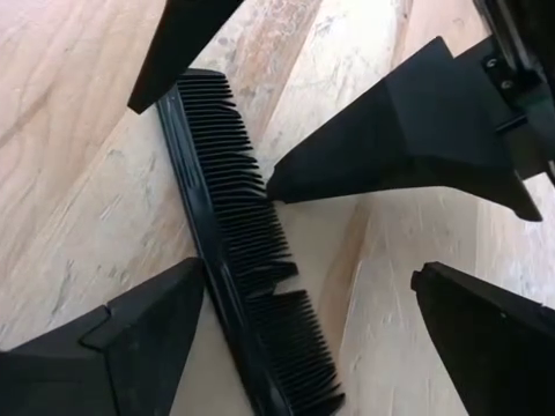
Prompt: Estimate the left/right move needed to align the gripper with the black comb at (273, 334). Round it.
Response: left by 1 centimeter

